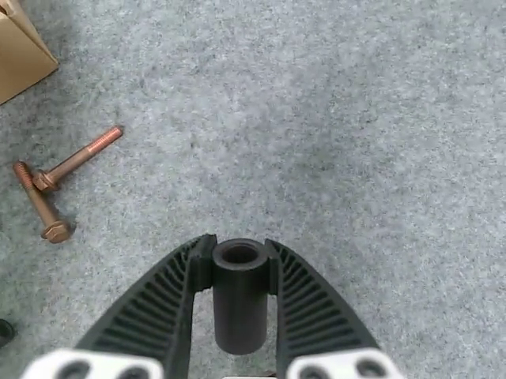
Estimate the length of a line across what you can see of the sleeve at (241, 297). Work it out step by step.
Actual size ≈ 4.3 cm
Edge pixels: (241, 238), (241, 354)
Size in pixels = 354 − 238 = 116 px
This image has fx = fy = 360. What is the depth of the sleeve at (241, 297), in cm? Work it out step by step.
Depth = focal length × actual size ÷ size in pixels = 360 × 4.3 ÷ 116 = 13.3 cm
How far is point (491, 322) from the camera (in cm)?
26.0
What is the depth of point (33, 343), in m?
0.258
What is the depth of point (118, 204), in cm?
28.2
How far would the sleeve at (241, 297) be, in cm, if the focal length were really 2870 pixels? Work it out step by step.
Depth = focal length × actual size ÷ size in pixels = 2870 × 4.3 ÷ 116 = 106.4 cm
